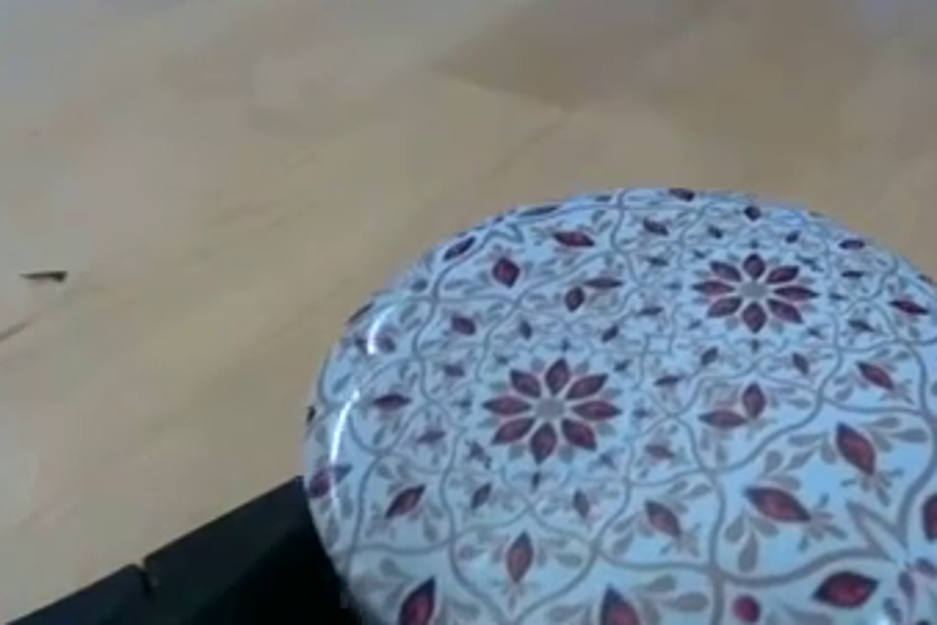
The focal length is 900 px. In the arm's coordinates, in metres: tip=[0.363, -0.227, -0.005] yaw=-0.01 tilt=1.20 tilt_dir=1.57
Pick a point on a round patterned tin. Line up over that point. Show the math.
Round patterned tin: at (664, 485)
Where the gripper would land: (630, 497)
Error right in the picture ≈ 0.000 m
Error up in the picture ≈ -0.021 m
Picture right, in the arm's axes = (cos(yaw), sin(yaw)) = (cos(-0.01), sin(-0.01)) = (1.000, -0.010)
Picture up, in the arm's axes = (-sin(yaw), cos(yaw)) = (0.010, 1.000)
Move = error right * picture right + error up * picture up = 0.000 * (1.000, -0.010) + (-0.021) * (0.010, 1.000) = (0.000, -0.021) m
Target = tip + move = (0.363, -0.227) + (0.000, -0.021) = (0.363, -0.248) m
Length of the move = sqrt(0.000^2 + (-0.021)^2) = 0.021 m
Lined up to begin with (within 0.02 m)? 0.021 >= 0.02, so no
